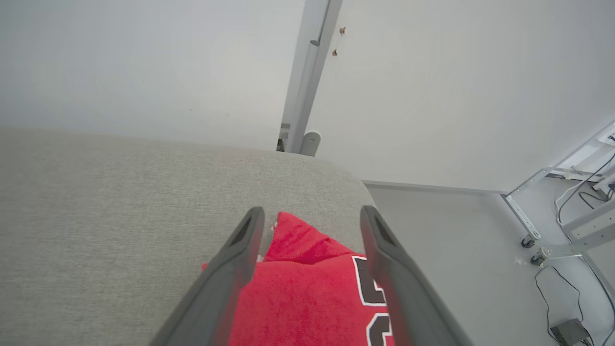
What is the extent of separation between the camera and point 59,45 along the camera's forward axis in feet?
1.042

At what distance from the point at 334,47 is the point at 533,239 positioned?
1.190 m

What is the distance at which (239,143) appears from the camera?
1.708ft

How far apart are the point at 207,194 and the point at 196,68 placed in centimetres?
22.6

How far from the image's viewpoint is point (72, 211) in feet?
0.760

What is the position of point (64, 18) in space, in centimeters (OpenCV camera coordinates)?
(-32.2, -20.5, 29.7)

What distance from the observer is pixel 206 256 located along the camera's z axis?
239 millimetres

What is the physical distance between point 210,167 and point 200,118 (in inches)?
6.98

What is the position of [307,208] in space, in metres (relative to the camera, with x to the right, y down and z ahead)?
(0.001, 0.050, 0.330)

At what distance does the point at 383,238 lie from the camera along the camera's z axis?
88mm

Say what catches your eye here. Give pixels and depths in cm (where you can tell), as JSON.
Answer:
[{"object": "garment", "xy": [297, 288], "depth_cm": 20.2}, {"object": "pale post", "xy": [308, 72], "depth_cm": 50.1}, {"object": "floor", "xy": [456, 231]}]

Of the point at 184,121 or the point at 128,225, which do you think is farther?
the point at 184,121

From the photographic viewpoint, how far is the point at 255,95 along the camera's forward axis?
44.5 centimetres

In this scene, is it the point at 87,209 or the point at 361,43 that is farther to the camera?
the point at 361,43

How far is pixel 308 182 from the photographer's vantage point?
0.376 m

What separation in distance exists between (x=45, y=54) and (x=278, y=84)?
343 millimetres

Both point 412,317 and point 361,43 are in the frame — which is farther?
point 361,43

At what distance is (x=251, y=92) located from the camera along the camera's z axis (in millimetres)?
437
